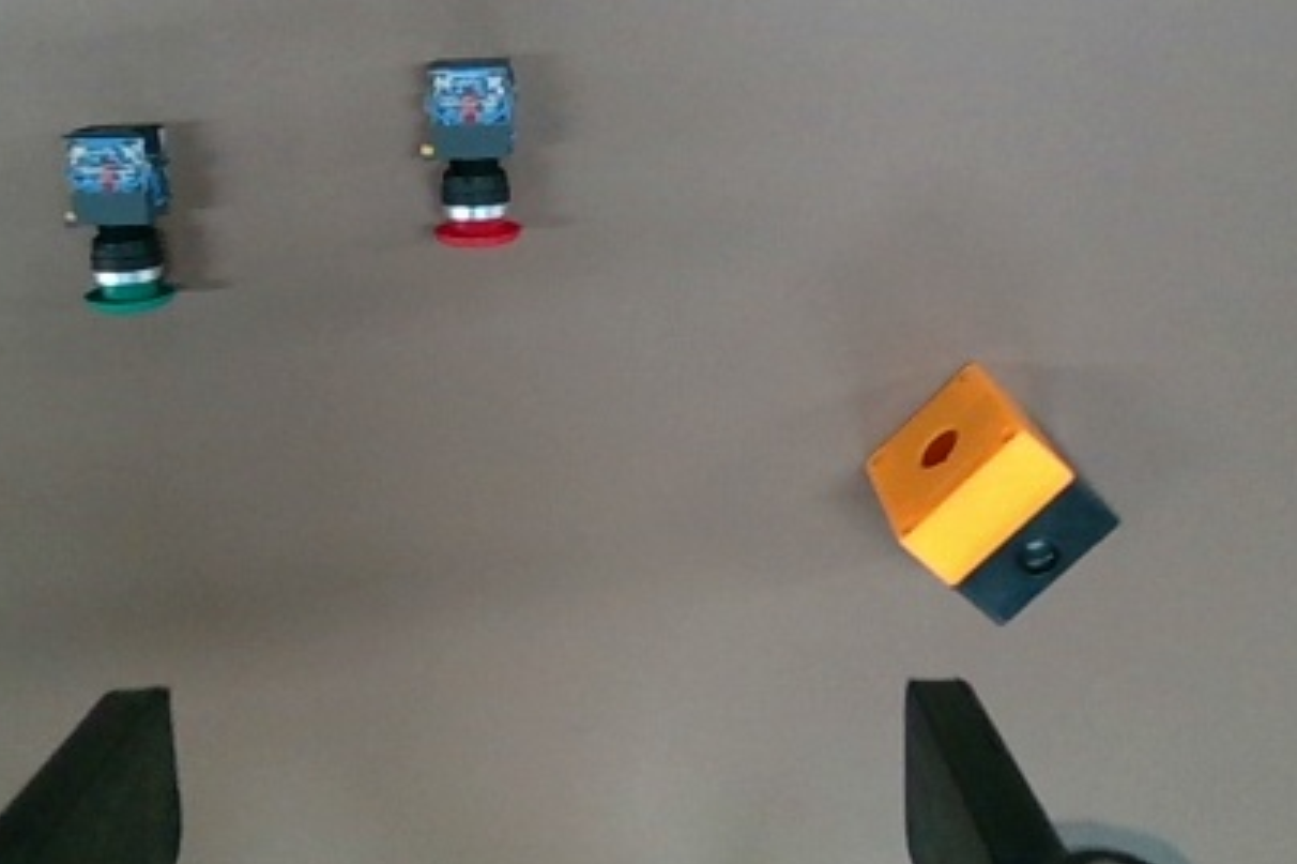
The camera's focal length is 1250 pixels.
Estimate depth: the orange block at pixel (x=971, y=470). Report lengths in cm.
52.3
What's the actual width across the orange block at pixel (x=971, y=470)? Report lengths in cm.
7.4
